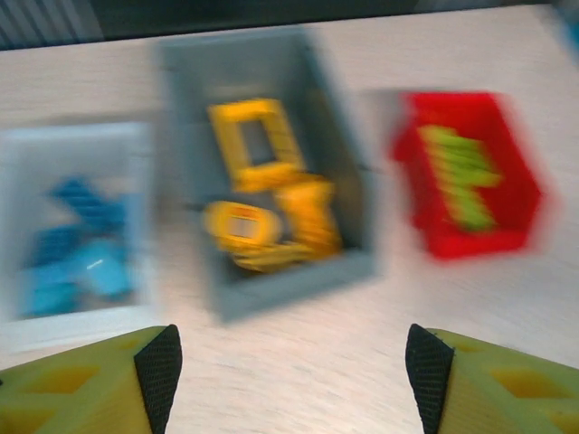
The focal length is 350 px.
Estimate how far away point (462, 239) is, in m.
0.35
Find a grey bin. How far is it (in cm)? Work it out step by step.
Location: (299, 285)
Endpoints: (236, 34), (308, 295)
Size in pixels = sqrt((308 - 236)^2 + (295 - 34)^2) = 271 px
Physical size ≈ 25.0 cm
Distance from the camera = focal length * physical size / size in pixels = 350 * 25.0 / 271 = 32.3 cm
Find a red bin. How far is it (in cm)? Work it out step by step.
Location: (470, 242)
Endpoints: (444, 91), (491, 253)
Size in pixels = sqrt((491 - 444)^2 + (253 - 91)^2) = 169 px
Physical size ≈ 18.1 cm
Distance from the camera = focal length * physical size / size in pixels = 350 * 18.1 / 169 = 37.5 cm
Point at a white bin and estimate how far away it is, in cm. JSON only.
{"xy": [13, 227], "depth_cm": 28.1}
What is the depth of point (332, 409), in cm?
31.6
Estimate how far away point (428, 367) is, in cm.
8.3
